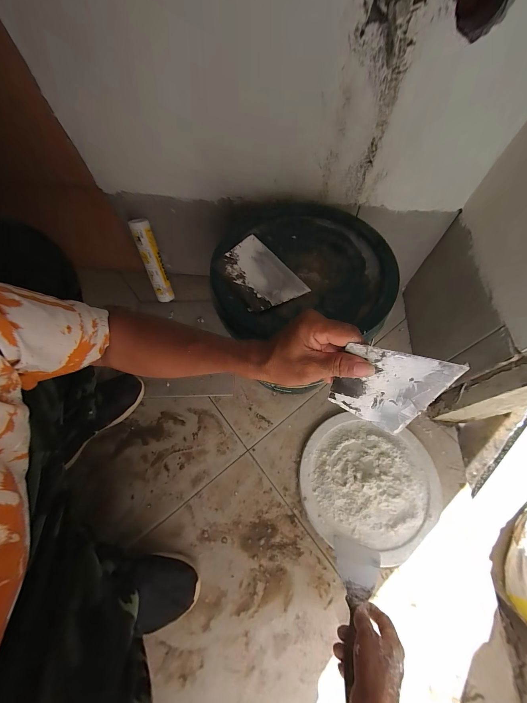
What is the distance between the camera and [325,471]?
553 millimetres

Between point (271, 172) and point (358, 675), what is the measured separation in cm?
84.1

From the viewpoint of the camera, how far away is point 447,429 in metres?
0.618

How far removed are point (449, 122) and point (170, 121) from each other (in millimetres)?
494

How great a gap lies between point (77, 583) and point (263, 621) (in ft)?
1.341

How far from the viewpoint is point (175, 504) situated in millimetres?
558

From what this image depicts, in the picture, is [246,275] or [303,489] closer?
[246,275]

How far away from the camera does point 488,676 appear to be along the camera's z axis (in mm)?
430

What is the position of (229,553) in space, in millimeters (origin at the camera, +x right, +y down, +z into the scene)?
(-70, 425, 517)

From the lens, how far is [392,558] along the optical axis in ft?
1.603

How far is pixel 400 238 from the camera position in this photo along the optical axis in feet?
2.088

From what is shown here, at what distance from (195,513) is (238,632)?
8.63 inches

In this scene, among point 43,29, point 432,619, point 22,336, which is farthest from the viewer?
point 432,619

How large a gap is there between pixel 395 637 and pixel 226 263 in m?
0.608

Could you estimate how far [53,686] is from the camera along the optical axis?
153 mm

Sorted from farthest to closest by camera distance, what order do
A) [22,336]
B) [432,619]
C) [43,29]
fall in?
[432,619]
[43,29]
[22,336]

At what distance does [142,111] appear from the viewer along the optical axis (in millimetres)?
448

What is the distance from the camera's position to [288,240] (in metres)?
0.454

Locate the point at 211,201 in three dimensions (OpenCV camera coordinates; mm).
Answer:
(-125, -359, 615)

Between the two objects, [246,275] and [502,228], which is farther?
[502,228]

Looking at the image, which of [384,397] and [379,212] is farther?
[379,212]

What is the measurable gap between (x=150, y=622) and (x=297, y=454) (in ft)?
1.306

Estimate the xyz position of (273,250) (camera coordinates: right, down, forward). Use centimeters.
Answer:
(1.8, -17.6, 44.1)
